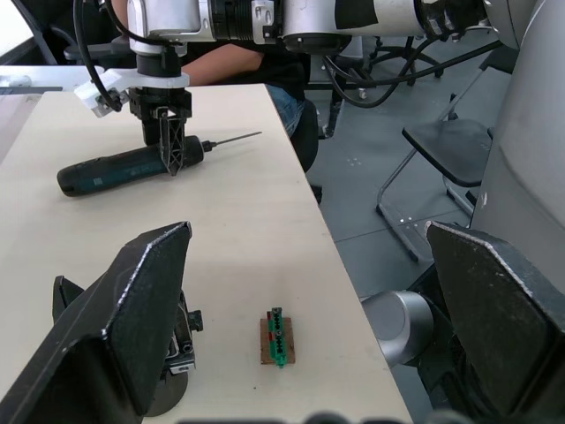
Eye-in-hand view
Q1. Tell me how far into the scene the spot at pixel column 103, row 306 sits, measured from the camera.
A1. 6.0 cm

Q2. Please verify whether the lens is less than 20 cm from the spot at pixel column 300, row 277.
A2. no

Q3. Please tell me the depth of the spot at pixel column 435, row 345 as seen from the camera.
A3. 40.8 cm

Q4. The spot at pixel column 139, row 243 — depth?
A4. 7.6 cm

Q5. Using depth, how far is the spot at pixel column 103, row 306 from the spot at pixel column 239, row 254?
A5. 29.8 cm

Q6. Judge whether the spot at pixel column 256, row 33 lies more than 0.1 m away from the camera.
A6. yes

